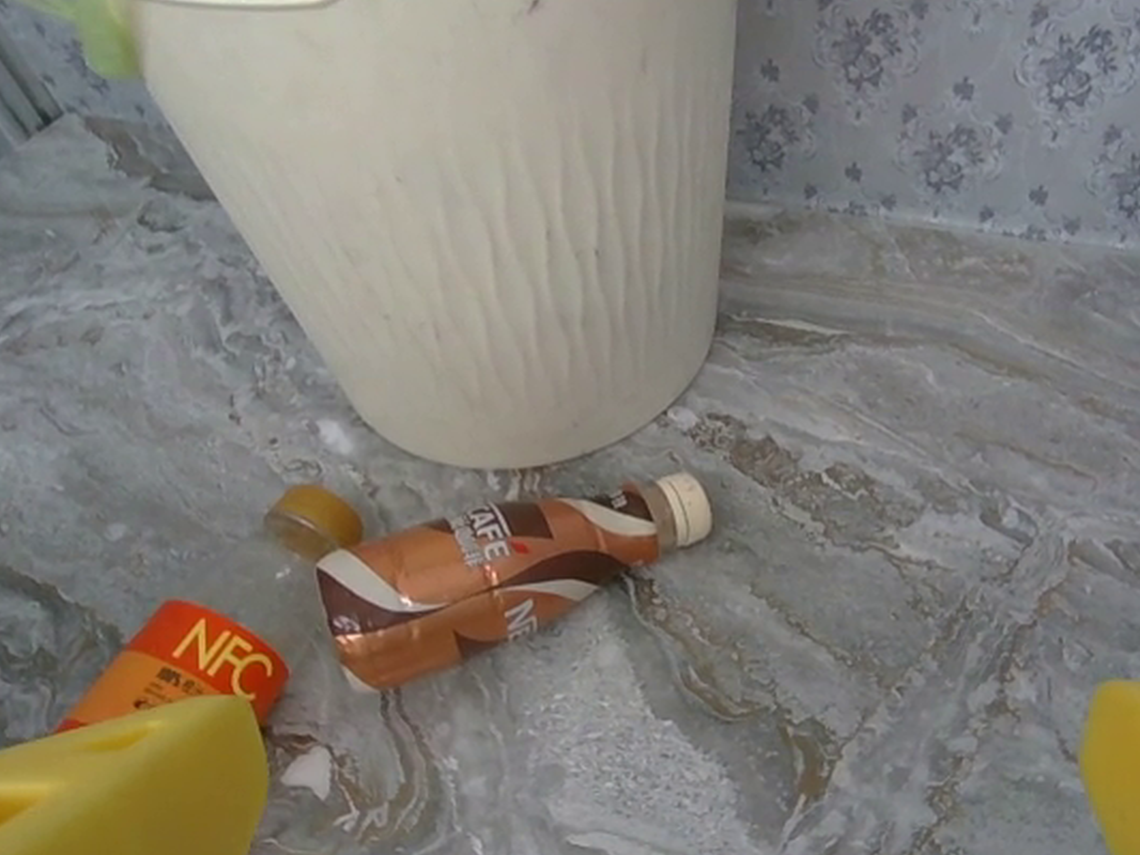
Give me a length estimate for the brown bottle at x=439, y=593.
Roughly 162 millimeters at its longest.
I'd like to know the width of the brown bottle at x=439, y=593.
Around 52 millimeters, I'd say.
